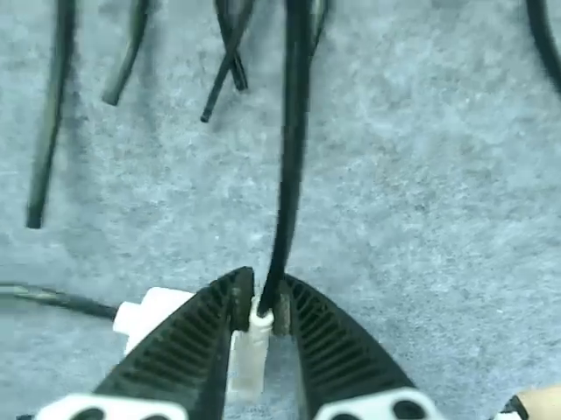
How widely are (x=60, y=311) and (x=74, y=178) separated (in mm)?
62

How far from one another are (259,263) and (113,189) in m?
0.062

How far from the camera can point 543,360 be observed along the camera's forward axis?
16.7cm

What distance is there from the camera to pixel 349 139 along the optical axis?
0.138 m

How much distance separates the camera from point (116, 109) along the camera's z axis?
14.0 centimetres

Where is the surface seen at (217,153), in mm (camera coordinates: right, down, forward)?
(-26, -21, 143)

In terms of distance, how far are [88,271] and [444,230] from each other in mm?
143

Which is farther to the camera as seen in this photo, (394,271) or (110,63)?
(394,271)

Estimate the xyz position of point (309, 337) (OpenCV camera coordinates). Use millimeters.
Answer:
(5, 32, 100)

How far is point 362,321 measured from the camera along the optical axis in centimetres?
16.5

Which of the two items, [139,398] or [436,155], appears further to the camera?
[436,155]

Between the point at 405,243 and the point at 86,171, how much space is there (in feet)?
0.404

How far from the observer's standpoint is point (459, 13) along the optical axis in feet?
0.403

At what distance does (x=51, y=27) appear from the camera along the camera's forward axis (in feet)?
0.432

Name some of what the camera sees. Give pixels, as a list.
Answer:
- white block (150, 316)
- white plug (247, 351)

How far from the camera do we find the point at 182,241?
15.6 cm

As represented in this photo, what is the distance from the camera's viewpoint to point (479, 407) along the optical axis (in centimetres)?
17.6

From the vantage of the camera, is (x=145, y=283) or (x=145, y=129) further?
(x=145, y=283)
